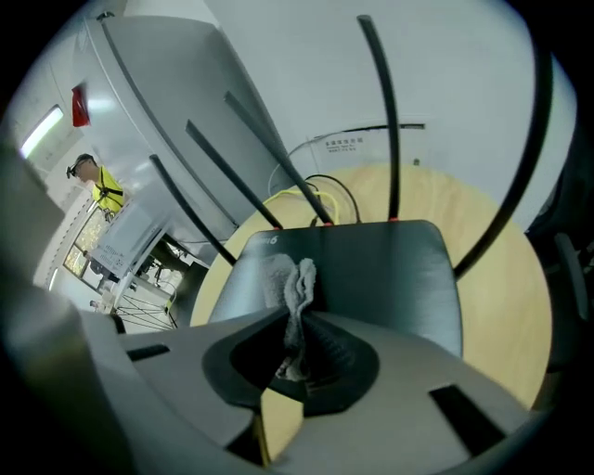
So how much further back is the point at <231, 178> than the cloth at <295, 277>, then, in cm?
4.5 cm

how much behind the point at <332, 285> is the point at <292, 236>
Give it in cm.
6.2 cm

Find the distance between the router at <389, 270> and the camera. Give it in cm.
10.9 cm

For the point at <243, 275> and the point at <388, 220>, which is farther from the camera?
the point at <243, 275>

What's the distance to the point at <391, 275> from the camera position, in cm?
10.6 cm

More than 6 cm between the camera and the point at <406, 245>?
yes

